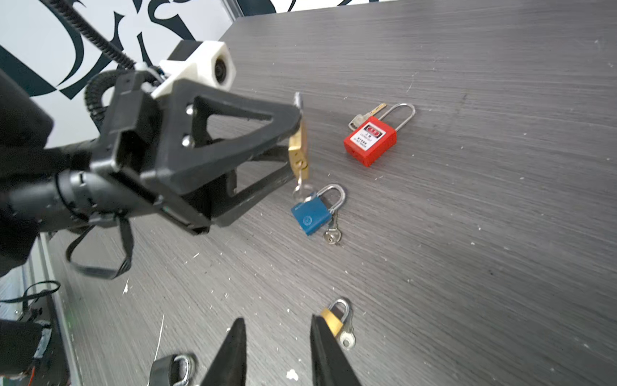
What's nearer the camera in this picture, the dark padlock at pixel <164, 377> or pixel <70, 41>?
dark padlock at pixel <164, 377>

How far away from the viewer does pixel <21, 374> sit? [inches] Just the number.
11.6

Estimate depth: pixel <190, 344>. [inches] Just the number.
10.3

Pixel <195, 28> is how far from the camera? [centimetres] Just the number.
64.8

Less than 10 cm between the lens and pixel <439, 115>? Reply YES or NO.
NO

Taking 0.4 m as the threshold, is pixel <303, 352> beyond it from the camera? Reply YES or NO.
NO

